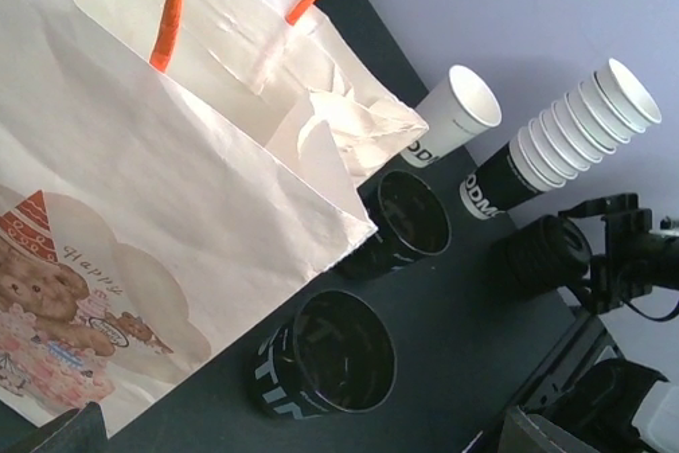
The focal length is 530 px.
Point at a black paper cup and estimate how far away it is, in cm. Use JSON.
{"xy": [498, 186], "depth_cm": 67.3}
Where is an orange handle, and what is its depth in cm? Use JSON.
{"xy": [170, 24], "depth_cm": 11.9}
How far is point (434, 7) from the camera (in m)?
0.82
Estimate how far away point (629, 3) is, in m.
0.66
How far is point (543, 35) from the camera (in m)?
0.73
